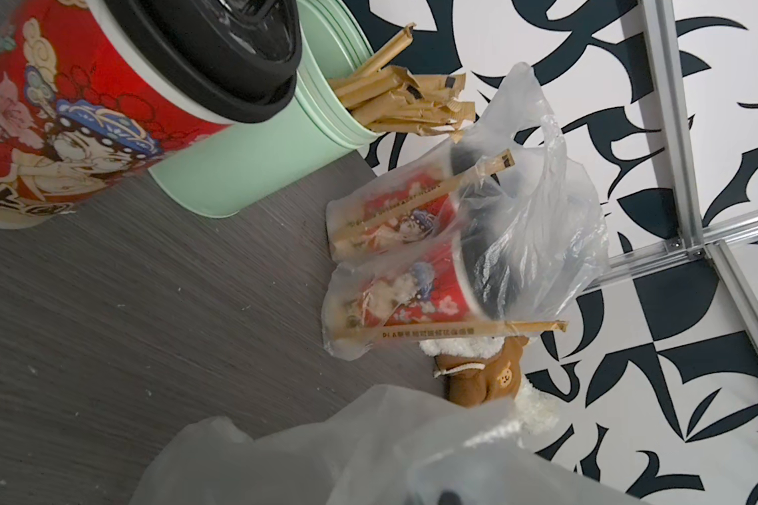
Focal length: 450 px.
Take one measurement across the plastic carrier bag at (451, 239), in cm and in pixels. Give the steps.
Real size ≈ 19.4 cm
Opposite edges: (399, 168), (521, 332)
Size in the image = sqrt((521 - 399)^2 + (332 - 168)^2) = 204 px
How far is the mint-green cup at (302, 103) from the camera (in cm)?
33.8
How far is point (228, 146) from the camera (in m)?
0.298
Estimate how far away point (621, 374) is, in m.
0.783
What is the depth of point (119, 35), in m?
0.148
